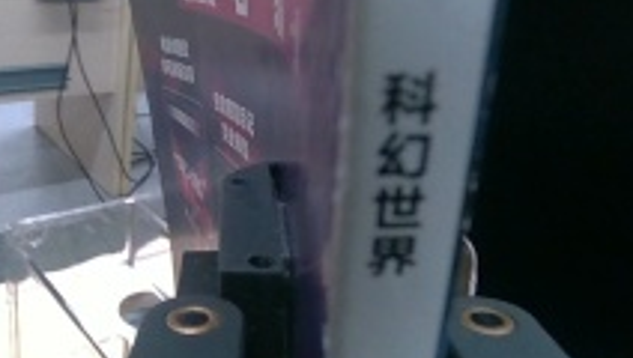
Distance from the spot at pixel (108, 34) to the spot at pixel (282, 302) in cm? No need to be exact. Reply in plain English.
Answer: That's roughly 159 centimetres.
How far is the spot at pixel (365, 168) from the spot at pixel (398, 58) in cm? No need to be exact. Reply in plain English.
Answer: approx 1 centimetre
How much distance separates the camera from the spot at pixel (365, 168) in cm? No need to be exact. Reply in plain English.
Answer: 5 centimetres.
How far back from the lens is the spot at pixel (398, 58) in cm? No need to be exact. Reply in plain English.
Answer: Approximately 5 centimetres.
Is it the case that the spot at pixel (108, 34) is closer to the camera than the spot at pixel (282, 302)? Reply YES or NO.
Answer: NO
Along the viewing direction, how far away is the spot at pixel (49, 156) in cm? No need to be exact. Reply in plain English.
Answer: Approximately 196 centimetres.
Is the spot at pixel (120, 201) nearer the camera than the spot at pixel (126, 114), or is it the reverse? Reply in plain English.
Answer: The spot at pixel (120, 201) sits closer.
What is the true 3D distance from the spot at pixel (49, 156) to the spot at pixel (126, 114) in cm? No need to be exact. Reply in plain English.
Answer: 47 centimetres or so.
